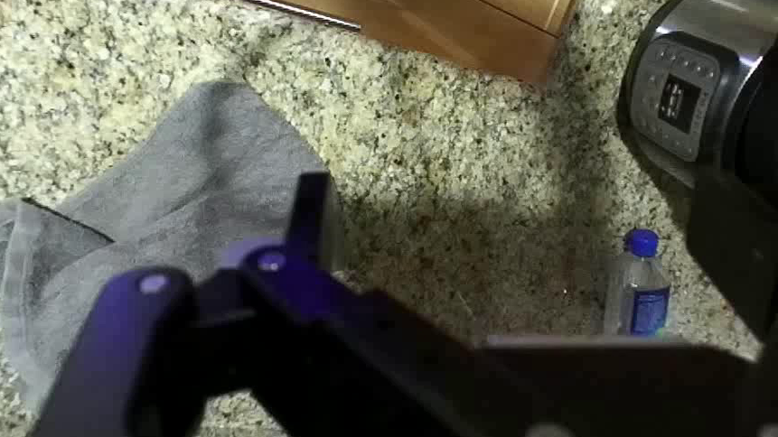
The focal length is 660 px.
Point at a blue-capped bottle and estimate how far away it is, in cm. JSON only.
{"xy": [634, 302], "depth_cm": 78.9}
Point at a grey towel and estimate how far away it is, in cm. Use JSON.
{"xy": [196, 194], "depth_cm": 62.3}
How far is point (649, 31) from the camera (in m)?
0.696
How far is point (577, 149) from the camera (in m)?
0.757
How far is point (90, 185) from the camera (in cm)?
62.2
